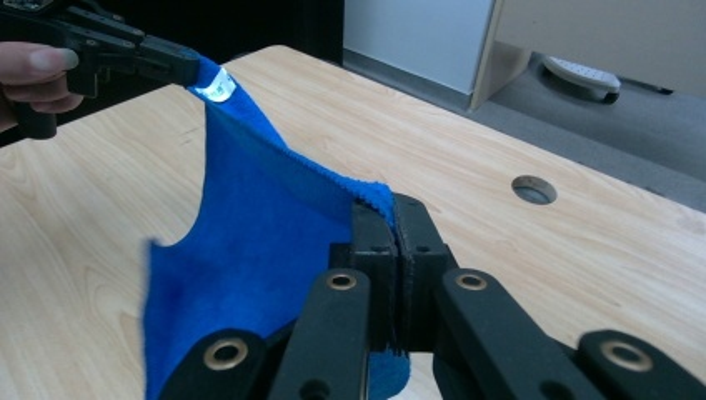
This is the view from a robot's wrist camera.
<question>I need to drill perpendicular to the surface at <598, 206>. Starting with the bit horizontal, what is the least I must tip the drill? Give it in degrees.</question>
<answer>90°.</answer>
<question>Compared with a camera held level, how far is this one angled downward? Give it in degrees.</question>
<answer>45°.</answer>
